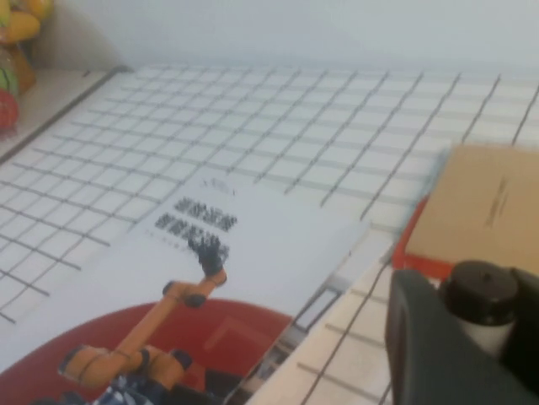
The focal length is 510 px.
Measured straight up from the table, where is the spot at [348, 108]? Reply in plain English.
The spot at [348, 108] is 0.0 cm above the table.
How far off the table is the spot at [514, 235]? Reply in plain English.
Relative to the table, the height of the spot at [514, 235] is 2.1 cm.
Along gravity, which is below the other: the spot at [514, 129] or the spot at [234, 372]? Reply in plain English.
The one that's lower is the spot at [514, 129].
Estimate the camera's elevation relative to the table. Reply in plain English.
The lens's height over the table is 32.3 cm.
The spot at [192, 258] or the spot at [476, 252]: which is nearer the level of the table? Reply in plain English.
The one that's lower is the spot at [476, 252].
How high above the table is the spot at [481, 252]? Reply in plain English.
Relative to the table, the height of the spot at [481, 252] is 2.0 cm.
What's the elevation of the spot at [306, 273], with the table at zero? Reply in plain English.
Measured up from the table, the spot at [306, 273] is at 3.7 cm.
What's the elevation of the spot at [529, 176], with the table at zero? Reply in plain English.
The spot at [529, 176] is 2.5 cm above the table.
